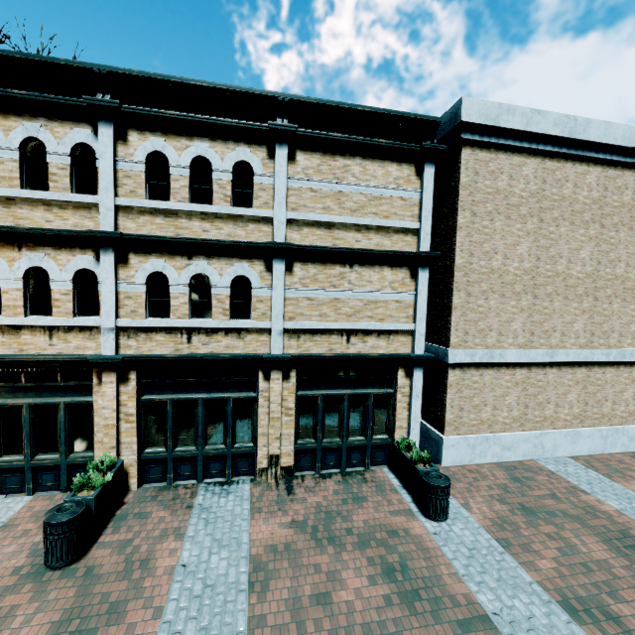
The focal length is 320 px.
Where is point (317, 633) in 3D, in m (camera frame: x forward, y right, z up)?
(4.68, 0.01, -4.66)

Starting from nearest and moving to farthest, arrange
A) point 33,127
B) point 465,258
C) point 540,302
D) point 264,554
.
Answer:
point 264,554
point 33,127
point 465,258
point 540,302

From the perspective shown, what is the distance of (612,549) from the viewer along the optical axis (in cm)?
650

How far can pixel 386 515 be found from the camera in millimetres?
7270

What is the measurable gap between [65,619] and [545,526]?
916 cm

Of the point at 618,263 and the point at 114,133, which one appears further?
the point at 618,263

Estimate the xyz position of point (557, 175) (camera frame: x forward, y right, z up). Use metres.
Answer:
(9.64, 7.28, 4.32)

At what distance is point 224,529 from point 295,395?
3337 mm

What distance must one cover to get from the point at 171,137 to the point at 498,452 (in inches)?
496

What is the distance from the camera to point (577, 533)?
6910mm

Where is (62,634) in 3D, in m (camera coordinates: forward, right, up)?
(4.56, -3.67, -4.56)

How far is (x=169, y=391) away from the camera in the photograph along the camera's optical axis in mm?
8086

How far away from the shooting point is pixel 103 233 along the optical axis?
706 cm

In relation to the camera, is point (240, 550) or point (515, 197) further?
point (515, 197)

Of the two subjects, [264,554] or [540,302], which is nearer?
[264,554]

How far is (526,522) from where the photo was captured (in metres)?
7.20

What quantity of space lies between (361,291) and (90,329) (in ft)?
22.0

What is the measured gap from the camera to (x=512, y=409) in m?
9.95

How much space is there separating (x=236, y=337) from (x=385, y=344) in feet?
13.3

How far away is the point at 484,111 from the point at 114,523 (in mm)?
13588

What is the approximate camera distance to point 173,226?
7.64 metres

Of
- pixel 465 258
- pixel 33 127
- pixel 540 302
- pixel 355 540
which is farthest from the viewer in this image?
pixel 540 302

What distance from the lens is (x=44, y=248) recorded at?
7.15 m
